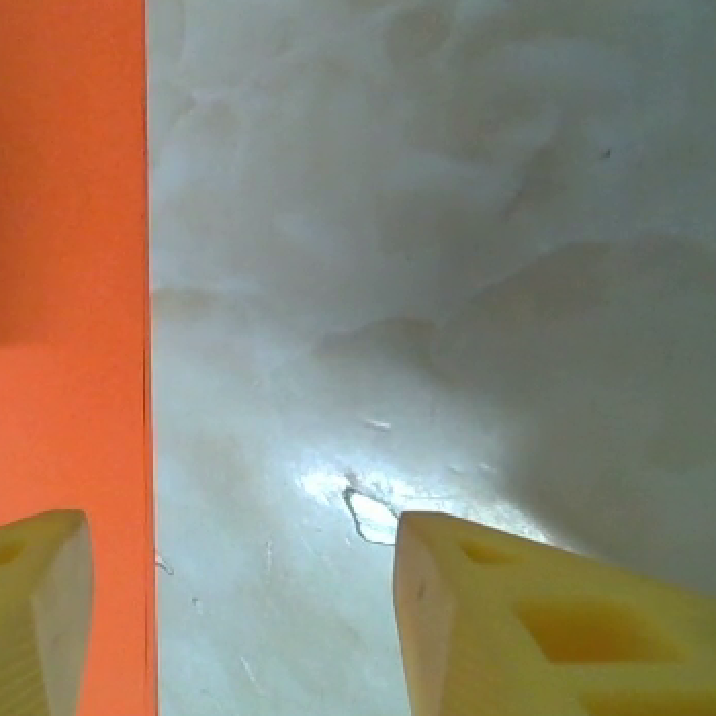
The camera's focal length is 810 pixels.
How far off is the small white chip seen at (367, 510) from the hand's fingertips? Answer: Roughly 0.03 m.
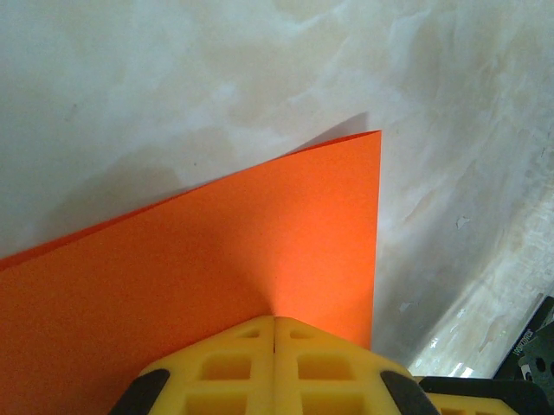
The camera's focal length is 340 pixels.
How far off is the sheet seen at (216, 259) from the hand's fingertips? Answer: Roughly 0.03 m.
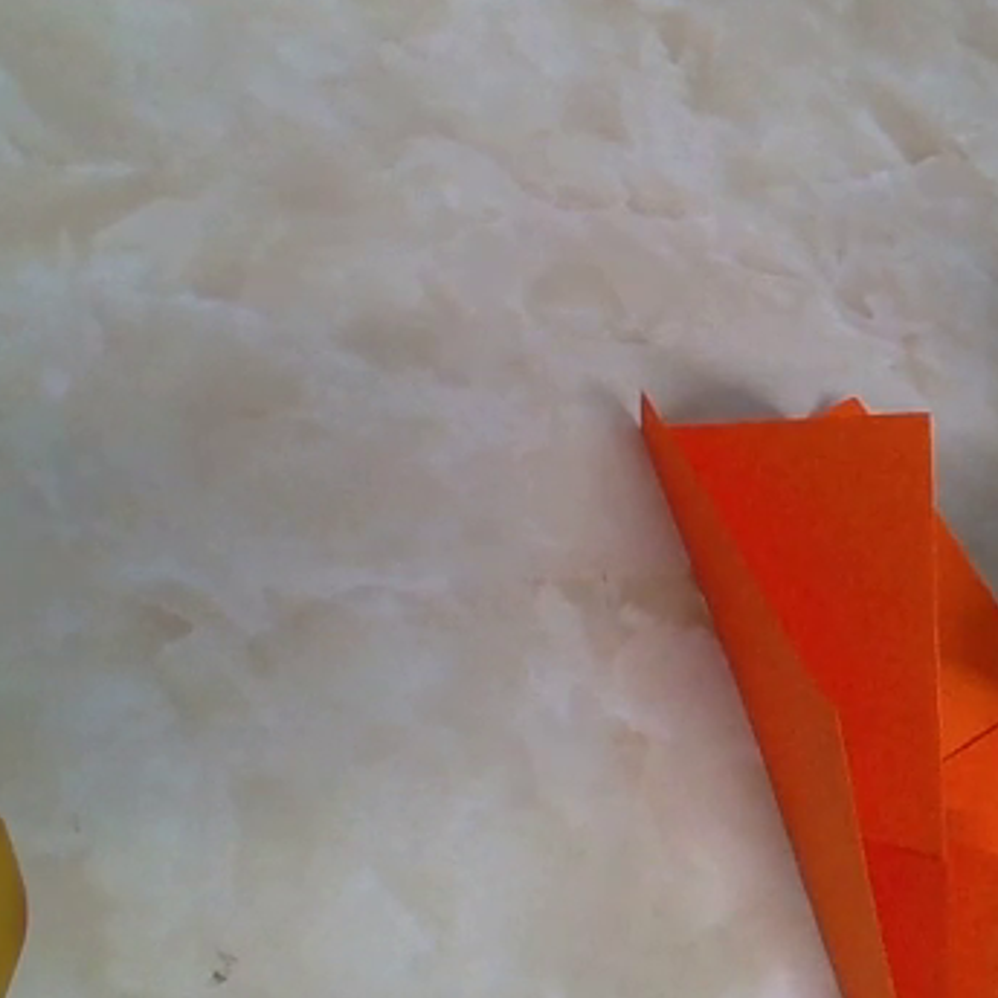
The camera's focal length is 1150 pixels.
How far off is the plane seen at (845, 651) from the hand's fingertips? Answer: Roughly 0.18 m.
